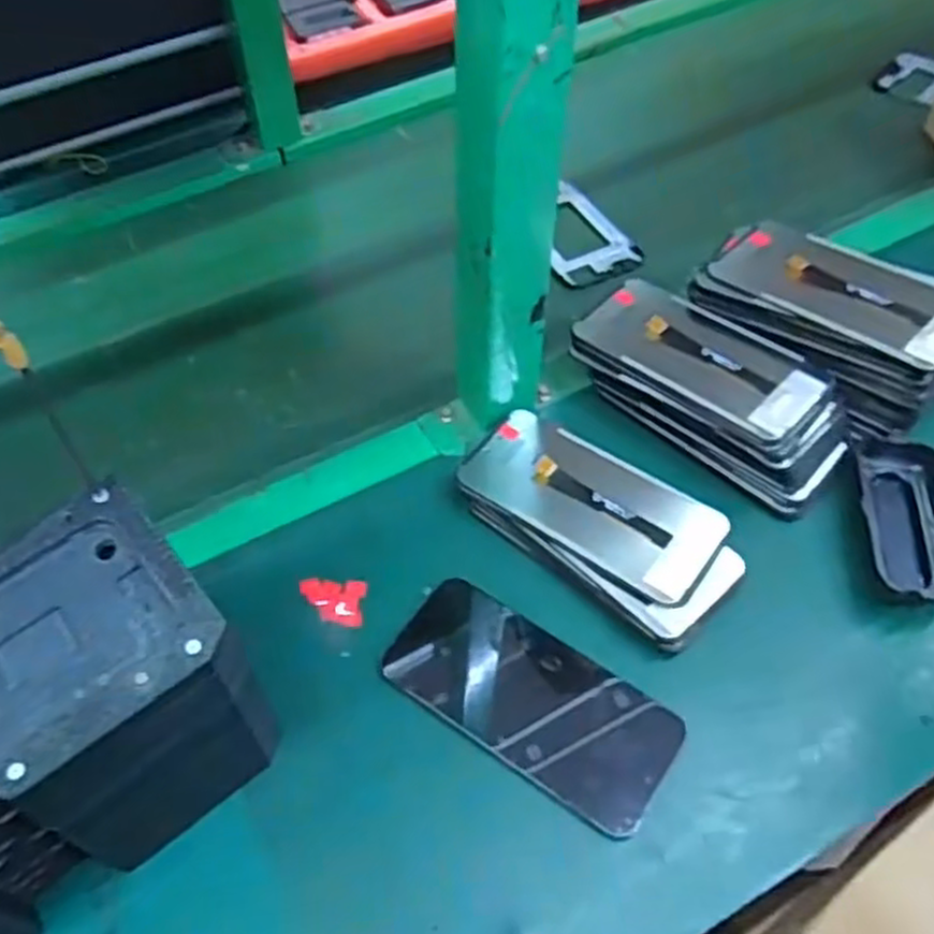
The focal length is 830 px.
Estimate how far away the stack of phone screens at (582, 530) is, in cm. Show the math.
Edge pixels: (485, 437), (719, 601)
Real size: about 17.7 cm
Apparent size = sqrt((719 - 485)^2 + (601 - 437)^2) = 286 px
Depth = focal length * real size / apparent size = 830 * 17.7 / 286 = 51.4 cm
